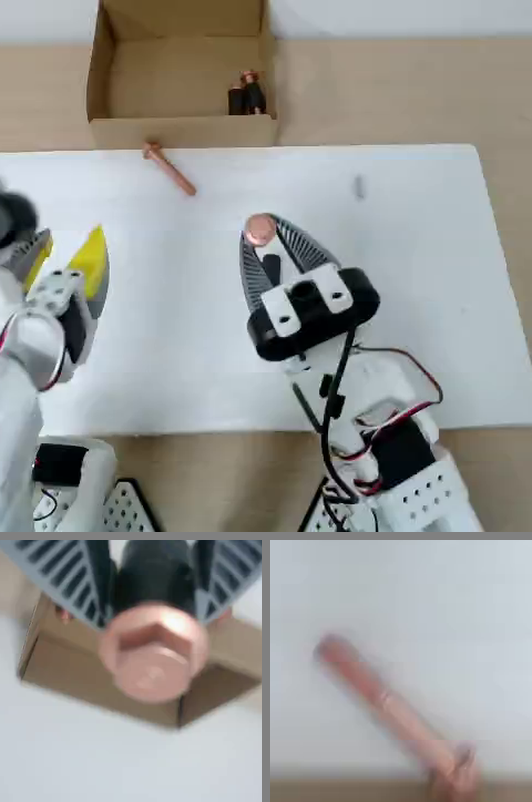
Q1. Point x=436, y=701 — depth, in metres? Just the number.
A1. 0.33

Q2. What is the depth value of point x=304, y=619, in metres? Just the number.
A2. 0.33

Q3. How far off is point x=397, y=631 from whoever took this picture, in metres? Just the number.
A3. 0.32

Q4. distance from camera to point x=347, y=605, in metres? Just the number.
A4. 0.32

